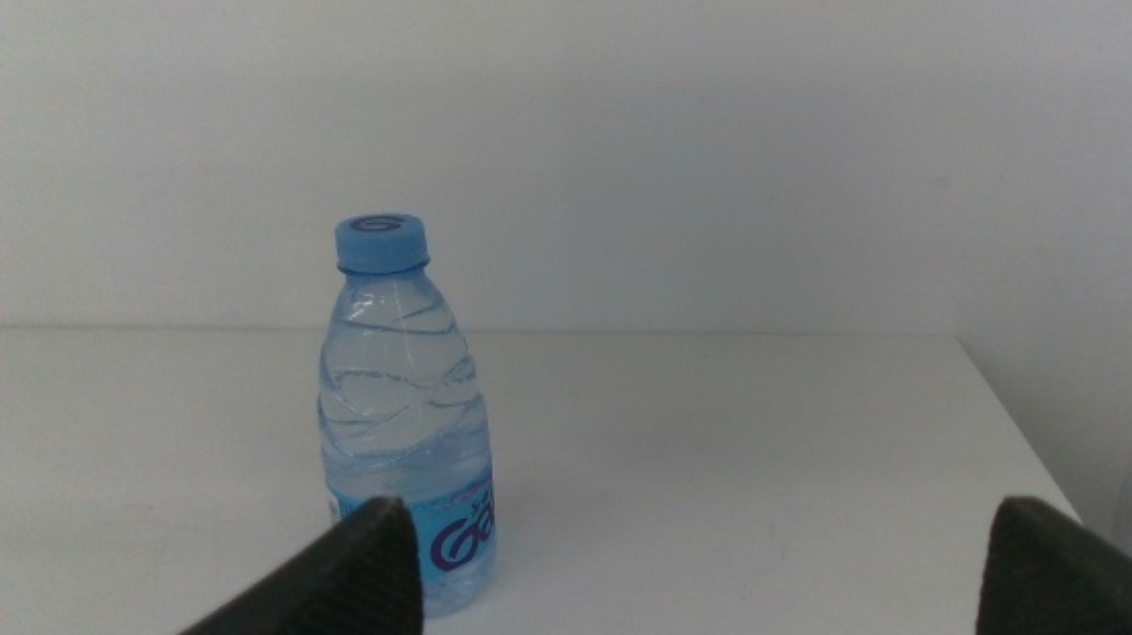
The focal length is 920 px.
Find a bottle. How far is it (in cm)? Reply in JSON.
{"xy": [401, 405], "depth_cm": 34.4}
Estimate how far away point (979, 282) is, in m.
0.634
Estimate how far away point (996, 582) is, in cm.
11.3
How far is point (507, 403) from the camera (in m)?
0.558
